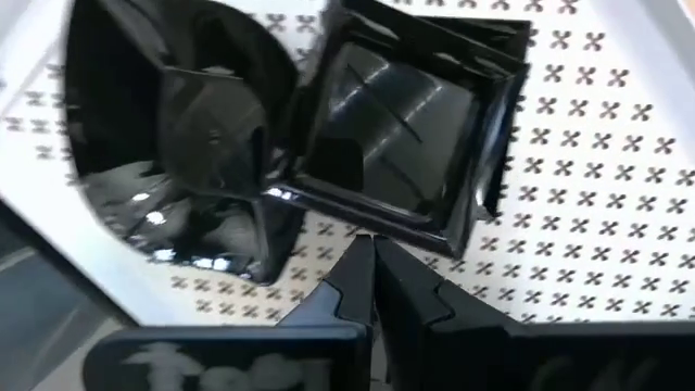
Tell me the distance from the viewpoint to the square black plate located at <407, 124>. (Unit: cm) A rough figure will do.
11
The rounded black plate located at <178, 141> is how far from the white perforated tray located at <588, 217>, in cm? A rough figure will do.
15
If I'm looking through this camera, how far away is the spot at <572, 174>, in cm? A rough figure will do.
14
Which one is more distant from the lens: the white perforated tray located at <588, 217> or the spot at <346, 126>?
white perforated tray located at <588, 217>
